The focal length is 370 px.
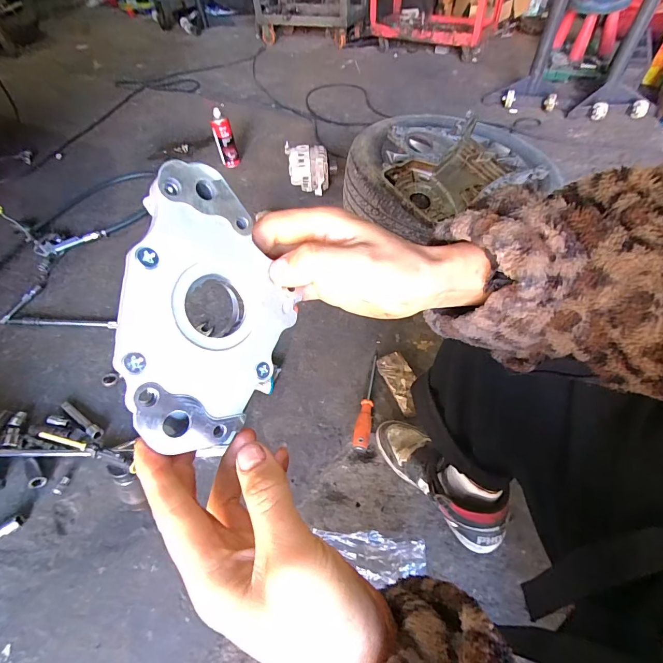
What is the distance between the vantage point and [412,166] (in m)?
0.905

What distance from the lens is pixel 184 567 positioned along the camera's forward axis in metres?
0.173

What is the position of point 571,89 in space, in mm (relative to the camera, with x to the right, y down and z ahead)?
(1271, -1279, 1961)

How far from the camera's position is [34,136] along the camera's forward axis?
65.83 inches

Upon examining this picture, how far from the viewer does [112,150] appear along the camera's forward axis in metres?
1.568

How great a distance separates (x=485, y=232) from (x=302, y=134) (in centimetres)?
158.2

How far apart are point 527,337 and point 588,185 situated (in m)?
0.135

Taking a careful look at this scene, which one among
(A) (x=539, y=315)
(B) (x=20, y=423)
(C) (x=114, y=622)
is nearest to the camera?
(A) (x=539, y=315)

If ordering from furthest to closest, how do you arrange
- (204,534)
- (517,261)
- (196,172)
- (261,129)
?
1. (261,129)
2. (517,261)
3. (196,172)
4. (204,534)

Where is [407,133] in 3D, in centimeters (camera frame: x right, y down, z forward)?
(19.1, -49.4, 92.5)

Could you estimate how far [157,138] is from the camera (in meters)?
1.701

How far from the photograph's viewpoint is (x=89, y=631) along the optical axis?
0.536 metres

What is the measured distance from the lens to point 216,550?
0.175 meters

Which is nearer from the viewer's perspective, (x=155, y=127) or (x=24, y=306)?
(x=24, y=306)

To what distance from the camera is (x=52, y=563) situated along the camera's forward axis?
586 millimetres

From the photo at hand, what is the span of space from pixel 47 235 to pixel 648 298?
141.3 cm

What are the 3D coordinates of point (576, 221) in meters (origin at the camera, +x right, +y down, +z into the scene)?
(0.176, -0.079, 0.267)

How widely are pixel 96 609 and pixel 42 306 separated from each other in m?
0.757

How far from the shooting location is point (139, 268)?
19.2 cm

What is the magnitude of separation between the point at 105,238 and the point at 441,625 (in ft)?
4.302

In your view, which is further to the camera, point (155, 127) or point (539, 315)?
point (155, 127)

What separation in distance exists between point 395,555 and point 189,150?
165.5cm

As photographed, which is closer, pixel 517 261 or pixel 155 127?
pixel 517 261
